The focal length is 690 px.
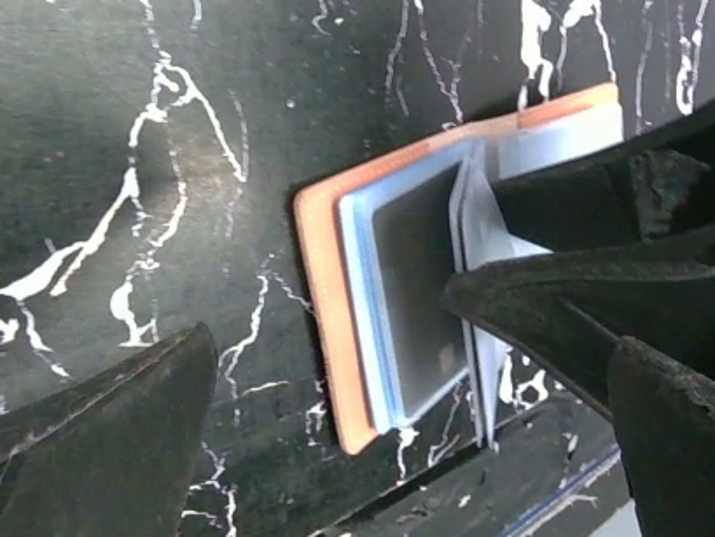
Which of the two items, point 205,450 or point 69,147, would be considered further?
point 205,450

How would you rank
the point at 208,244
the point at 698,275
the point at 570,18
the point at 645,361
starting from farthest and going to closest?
the point at 570,18
the point at 208,244
the point at 698,275
the point at 645,361

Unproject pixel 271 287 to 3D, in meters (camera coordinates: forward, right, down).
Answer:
(0.219, -0.026, 0.006)

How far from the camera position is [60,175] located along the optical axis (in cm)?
17.0

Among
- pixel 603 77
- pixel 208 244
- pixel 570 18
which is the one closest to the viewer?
pixel 208 244

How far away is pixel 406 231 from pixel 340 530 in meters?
0.128

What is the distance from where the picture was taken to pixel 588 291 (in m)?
0.184

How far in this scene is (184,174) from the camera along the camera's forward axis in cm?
18.9

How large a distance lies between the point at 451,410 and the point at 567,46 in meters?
0.163

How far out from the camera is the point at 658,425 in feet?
0.365

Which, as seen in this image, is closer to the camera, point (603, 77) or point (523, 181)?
point (523, 181)

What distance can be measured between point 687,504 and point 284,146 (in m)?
0.148

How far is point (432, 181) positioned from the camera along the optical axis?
9.32 inches

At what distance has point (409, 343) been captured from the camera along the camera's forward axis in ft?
0.819

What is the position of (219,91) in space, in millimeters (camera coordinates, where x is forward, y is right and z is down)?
(188, -37, -48)

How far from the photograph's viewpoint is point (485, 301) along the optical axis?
200 mm

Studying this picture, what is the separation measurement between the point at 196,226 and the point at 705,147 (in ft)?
0.518

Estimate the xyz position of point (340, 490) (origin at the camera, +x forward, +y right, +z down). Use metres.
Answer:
(0.268, -0.006, 0.085)

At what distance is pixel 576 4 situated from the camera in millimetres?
273

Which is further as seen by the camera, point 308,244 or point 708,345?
point 308,244

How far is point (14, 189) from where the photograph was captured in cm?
16.4

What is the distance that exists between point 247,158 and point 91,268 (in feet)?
0.169

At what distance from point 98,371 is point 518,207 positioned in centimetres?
14.6
